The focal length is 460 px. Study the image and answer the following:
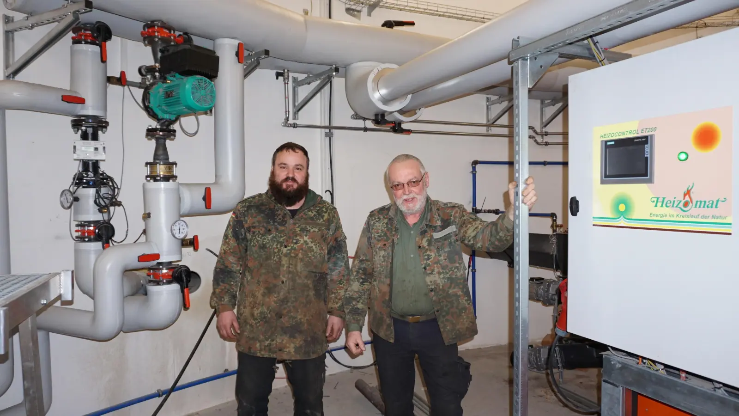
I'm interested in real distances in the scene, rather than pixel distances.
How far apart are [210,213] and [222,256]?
45cm

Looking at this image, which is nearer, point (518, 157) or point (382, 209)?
point (518, 157)

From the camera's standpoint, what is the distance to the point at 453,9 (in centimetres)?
394

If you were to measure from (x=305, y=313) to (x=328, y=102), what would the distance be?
1822 mm

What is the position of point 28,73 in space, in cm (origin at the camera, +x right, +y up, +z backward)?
(-170, 67, -231)

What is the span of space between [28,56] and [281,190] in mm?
1307

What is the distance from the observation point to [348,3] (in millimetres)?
3471

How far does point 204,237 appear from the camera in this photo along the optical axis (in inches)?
116

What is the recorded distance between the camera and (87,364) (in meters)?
2.53

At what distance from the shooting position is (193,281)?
287cm

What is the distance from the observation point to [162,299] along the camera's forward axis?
2.23m

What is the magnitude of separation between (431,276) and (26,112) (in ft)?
7.12

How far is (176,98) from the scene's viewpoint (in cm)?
217

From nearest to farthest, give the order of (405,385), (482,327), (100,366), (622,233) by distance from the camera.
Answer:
(622,233) → (405,385) → (100,366) → (482,327)

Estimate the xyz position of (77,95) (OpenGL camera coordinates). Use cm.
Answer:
(-136, 52, -215)

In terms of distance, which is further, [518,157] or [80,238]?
[80,238]

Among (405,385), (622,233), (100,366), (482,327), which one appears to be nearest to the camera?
(622,233)

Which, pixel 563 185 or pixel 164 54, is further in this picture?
pixel 563 185

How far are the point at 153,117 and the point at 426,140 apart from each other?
7.28ft

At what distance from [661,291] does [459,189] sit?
107 inches

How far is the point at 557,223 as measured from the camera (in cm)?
421

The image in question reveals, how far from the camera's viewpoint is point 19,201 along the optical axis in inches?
91.5

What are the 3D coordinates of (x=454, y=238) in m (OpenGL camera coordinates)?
(0.38, -0.13, -2.07)
